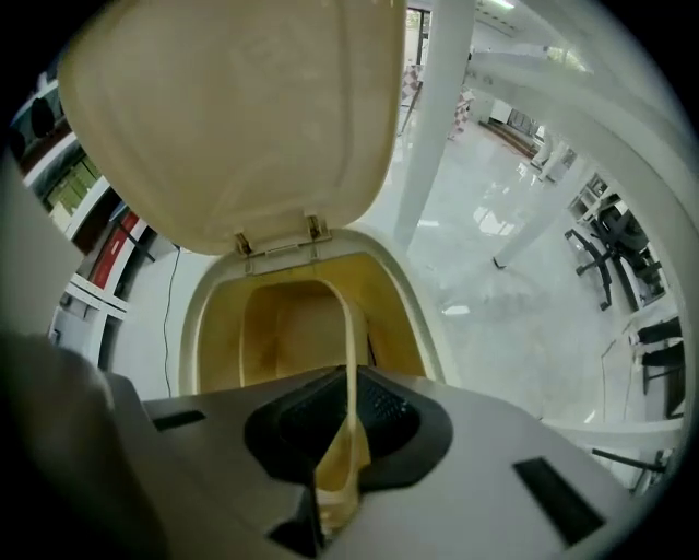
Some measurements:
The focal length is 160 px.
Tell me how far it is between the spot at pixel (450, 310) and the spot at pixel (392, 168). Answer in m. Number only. 1.008
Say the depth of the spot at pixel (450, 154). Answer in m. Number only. 1.186
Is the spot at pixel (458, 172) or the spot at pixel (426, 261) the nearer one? spot at pixel (426, 261)
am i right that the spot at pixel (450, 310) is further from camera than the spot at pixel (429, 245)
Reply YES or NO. NO
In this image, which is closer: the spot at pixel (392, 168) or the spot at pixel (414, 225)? spot at pixel (414, 225)
